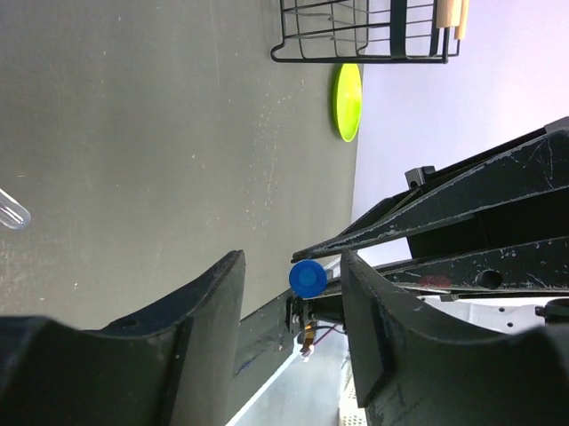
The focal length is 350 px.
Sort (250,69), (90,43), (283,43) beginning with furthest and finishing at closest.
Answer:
(283,43) → (250,69) → (90,43)

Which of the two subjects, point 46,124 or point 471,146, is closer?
point 46,124

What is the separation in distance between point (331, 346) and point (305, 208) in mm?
384

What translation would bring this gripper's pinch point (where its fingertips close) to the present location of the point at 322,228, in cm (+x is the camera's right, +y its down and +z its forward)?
(6.1, 0.9, 50.1)

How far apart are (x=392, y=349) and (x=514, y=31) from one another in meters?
0.876

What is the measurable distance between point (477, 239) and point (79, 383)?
0.550 feet

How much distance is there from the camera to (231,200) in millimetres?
376

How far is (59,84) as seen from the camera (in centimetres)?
20.2

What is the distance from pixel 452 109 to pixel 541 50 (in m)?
0.191

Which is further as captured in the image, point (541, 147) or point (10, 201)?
point (10, 201)

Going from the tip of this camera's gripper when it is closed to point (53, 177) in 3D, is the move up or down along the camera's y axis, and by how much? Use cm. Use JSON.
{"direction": "up", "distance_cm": 4.1}

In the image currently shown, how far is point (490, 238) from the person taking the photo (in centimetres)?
15.9

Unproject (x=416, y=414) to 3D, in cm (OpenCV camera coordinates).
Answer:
(2.4, 3.7, 6.3)

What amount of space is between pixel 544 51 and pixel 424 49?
230 millimetres

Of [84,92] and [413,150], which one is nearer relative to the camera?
[84,92]

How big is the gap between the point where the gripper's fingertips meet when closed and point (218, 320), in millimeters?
55

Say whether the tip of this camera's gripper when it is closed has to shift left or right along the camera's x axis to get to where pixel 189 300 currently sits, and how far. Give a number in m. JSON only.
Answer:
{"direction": "left", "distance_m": 0.027}

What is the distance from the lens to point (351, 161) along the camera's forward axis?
772 millimetres

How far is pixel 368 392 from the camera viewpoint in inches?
3.61

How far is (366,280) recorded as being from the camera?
105 mm

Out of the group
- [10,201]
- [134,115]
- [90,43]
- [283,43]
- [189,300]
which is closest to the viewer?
[189,300]

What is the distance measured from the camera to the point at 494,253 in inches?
5.53

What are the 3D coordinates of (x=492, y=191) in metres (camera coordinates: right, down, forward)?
(0.083, -0.009, 0.141)

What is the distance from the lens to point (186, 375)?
0.071 m

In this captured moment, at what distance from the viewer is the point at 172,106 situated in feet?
0.929

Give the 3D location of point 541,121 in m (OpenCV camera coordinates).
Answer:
(0.518, -0.190, 0.704)

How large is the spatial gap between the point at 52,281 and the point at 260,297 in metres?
0.282
